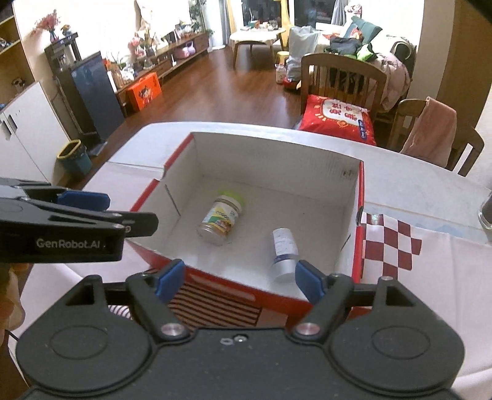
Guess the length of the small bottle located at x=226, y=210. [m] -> ~0.09 m
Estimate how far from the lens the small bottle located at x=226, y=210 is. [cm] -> ~34 cm
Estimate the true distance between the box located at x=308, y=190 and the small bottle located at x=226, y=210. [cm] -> ~14 cm
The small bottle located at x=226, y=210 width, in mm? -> ~43 mm
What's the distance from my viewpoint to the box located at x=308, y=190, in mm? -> ~373 mm
